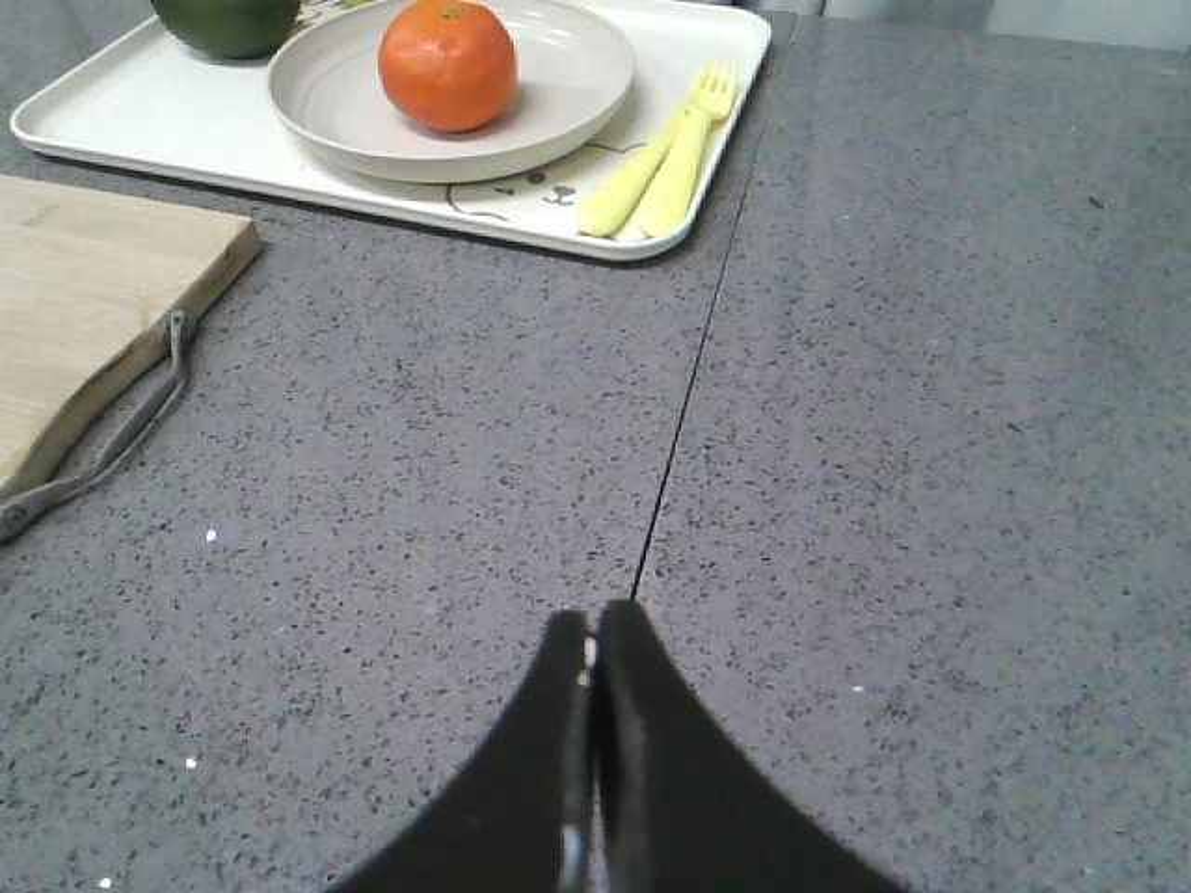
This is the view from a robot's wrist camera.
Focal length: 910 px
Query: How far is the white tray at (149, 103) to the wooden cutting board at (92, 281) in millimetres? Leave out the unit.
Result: 189
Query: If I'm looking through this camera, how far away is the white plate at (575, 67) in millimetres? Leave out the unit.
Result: 563
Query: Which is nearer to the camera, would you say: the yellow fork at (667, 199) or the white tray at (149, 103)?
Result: yellow fork
